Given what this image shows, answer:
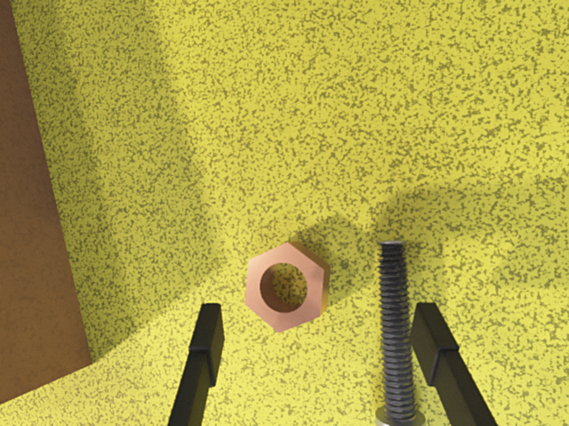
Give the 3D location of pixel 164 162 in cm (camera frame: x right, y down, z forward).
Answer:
(-6.1, -2.6, 18.5)

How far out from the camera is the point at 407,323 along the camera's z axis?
13.6 centimetres

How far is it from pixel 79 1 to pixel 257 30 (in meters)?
0.114

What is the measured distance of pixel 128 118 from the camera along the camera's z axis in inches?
7.60

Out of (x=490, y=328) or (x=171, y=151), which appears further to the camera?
(x=171, y=151)

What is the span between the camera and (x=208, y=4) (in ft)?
0.599

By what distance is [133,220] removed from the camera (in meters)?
0.189

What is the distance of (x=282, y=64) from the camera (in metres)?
0.169

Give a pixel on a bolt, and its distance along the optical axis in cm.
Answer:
(396, 340), 13.6 cm

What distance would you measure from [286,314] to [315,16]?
13.4cm

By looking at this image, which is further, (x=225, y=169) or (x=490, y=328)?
(x=225, y=169)

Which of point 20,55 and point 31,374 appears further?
point 20,55

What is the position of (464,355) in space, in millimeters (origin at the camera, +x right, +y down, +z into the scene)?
(70, 56, 141)

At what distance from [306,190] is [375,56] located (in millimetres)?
65

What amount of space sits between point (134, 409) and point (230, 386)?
5.6cm

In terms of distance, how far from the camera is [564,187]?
0.442 feet

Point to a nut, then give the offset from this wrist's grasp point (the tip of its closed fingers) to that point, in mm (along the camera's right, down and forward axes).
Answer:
(266,293), offset (-19, -2, 34)

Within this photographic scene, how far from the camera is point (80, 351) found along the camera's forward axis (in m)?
0.187

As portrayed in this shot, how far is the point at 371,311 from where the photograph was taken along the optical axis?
152mm
